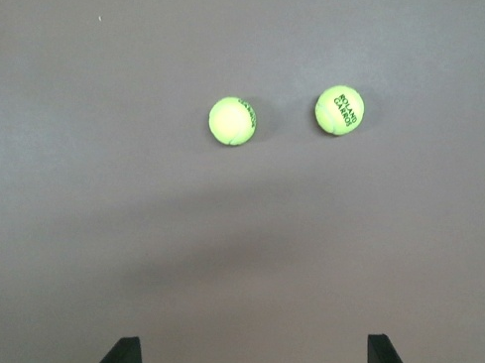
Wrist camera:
To line up with the tennis ball at (232, 115), the gripper must shift left.
The approach-axis offset between the TCP and the tennis ball at (232, 115) is 0.385m.
